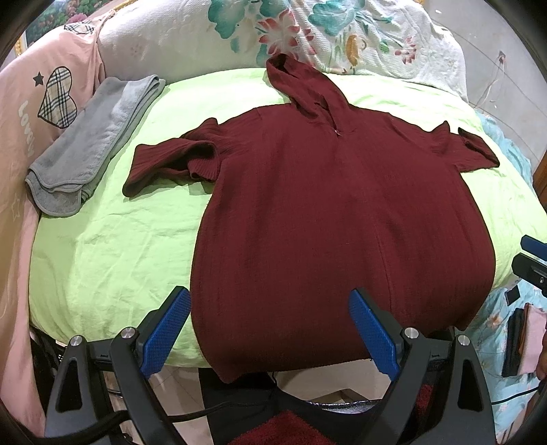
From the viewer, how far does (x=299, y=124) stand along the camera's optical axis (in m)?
0.39

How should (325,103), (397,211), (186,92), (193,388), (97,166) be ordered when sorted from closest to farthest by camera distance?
1. (397,211)
2. (97,166)
3. (325,103)
4. (186,92)
5. (193,388)

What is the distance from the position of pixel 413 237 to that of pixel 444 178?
0.18 m

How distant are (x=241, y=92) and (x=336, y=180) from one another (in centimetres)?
37.8

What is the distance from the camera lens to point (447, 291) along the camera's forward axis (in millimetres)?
207

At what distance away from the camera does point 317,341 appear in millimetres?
206

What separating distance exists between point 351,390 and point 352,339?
794 mm

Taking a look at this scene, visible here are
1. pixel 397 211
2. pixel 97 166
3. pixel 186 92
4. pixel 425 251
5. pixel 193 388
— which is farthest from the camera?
pixel 193 388

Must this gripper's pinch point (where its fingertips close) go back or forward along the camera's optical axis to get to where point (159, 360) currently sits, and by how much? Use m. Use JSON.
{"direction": "back", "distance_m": 0.061}

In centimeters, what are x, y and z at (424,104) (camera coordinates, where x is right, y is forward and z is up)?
(51.8, 46.7, 42.0)

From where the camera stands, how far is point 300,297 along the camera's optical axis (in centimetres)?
22.1

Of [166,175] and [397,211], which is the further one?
[166,175]

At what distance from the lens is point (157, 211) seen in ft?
0.99

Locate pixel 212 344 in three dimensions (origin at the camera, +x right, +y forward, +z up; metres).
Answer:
(-0.064, 0.207, -0.127)

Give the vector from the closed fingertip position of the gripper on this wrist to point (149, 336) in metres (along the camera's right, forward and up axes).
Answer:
(-0.049, -0.062, -0.008)

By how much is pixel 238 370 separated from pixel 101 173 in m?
0.47

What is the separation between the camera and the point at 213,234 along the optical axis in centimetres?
25.9

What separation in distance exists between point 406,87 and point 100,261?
3.240 ft

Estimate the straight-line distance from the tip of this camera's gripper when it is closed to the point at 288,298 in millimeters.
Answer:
100

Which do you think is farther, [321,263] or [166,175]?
[166,175]

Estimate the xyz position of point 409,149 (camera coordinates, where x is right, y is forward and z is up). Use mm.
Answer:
(298, 353, 173)

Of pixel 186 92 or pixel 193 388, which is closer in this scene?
pixel 186 92

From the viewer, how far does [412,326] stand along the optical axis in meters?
0.20

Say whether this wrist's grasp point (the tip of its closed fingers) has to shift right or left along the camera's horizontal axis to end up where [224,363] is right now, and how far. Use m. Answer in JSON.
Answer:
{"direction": "left", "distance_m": 0.054}

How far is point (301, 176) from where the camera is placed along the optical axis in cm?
31.4

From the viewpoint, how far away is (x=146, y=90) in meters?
0.44

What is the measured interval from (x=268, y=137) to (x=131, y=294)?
0.34 m
